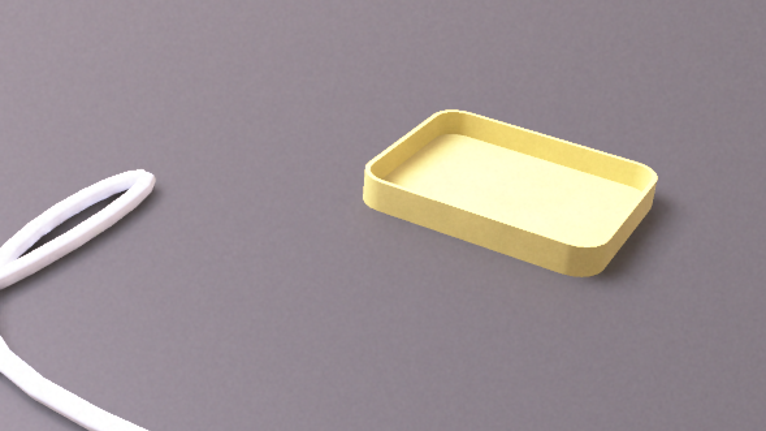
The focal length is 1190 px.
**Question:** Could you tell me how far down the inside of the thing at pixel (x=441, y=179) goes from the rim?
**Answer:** Roughly 1.1 centimeters

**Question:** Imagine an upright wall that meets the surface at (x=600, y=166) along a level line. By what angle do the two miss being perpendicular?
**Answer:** Roughly 90 degrees

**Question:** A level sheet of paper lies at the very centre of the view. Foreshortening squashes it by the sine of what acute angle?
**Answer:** Roughly 30 degrees

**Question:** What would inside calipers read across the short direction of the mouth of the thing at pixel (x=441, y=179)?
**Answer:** Roughly 7.5 centimeters

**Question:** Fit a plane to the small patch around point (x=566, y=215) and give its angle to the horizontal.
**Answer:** Roughly 0 degrees

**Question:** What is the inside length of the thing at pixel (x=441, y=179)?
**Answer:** Roughly 9.5 centimeters

